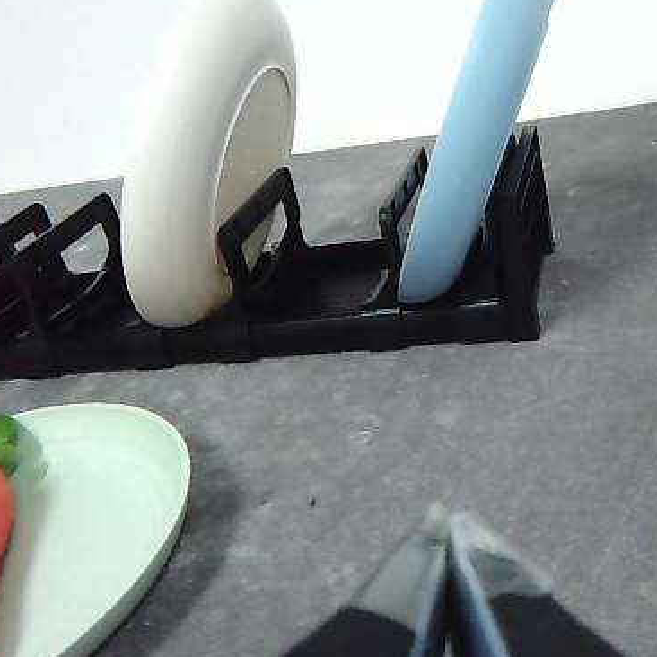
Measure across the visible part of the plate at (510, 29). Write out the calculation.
Real span ≈ 2.9 cm
Opposite edges: (445, 114), (508, 136)
Span in pixels = √((508 − 445)² + (136 − 114)²) = 67 px
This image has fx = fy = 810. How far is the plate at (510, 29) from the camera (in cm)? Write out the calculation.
Distance = focal length × real span ÷ span in pixels = 810 × 2.9 ÷ 67 = 35.1 cm
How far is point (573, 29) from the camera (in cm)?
69.6
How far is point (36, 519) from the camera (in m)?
0.37
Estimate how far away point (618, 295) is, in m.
0.44
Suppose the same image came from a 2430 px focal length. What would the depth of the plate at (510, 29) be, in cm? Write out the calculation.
Distance = focal length × real span ÷ span in pixels = 2430 × 2.9 ÷ 67 = 105.2 cm
